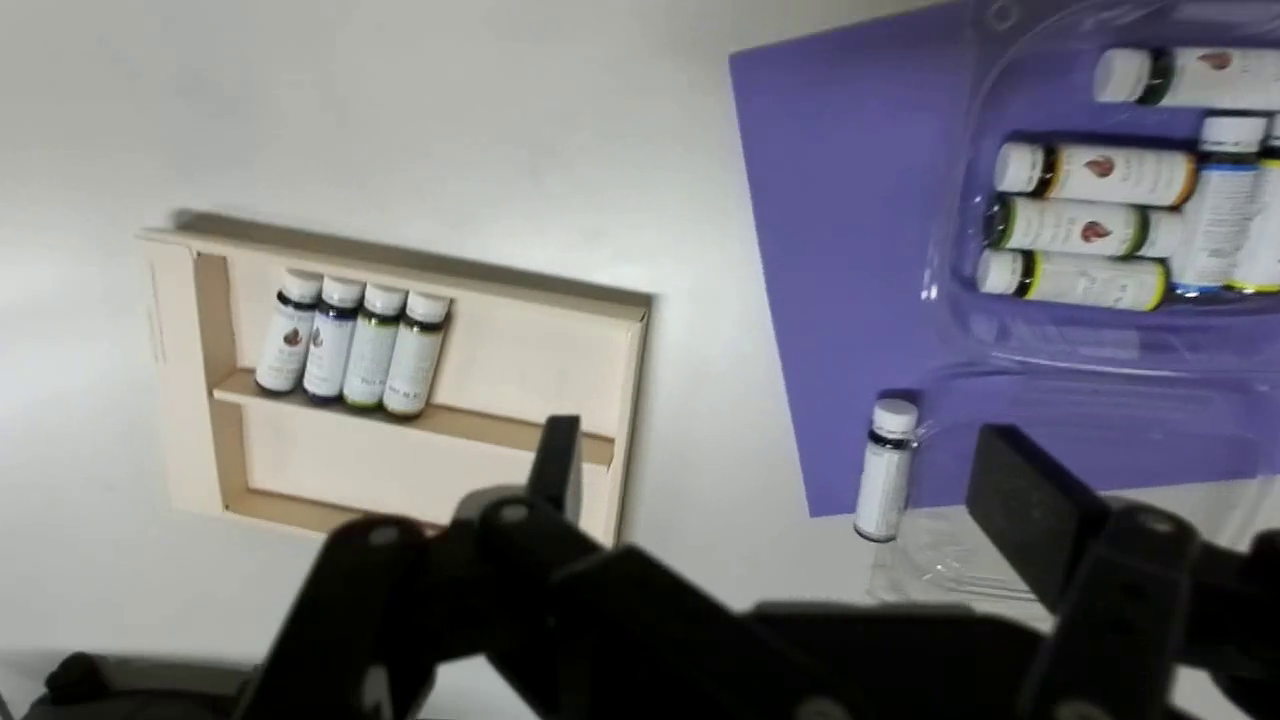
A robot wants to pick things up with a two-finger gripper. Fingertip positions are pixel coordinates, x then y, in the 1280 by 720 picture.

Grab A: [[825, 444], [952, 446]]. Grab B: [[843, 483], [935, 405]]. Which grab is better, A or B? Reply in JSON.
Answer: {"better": "A", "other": "slips"}

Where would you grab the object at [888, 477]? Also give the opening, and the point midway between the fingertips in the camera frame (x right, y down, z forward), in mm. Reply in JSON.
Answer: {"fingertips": [[841, 463], [930, 470]], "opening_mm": 48, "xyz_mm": [135, 57, 409]}

